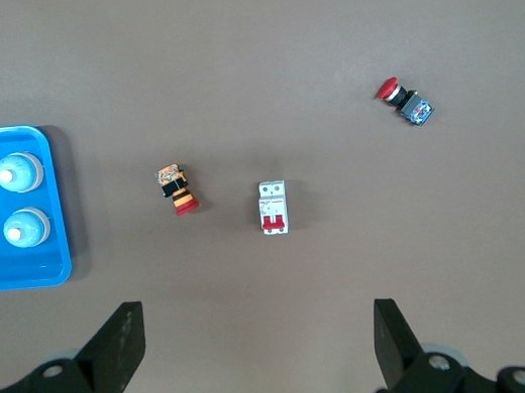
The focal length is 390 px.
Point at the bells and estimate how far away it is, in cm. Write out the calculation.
Pixel: (19, 172)
Edges: (19, 152), (19, 192)
Size in the image = 192 − 152 = 40 px
Actual size ≈ 6.3 cm
Depth = focal length × actual size ÷ size in the image = 390 × 6.3 ÷ 40 = 61.4 cm
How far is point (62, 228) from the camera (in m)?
0.615
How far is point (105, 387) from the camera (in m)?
0.117
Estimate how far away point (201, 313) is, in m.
0.661
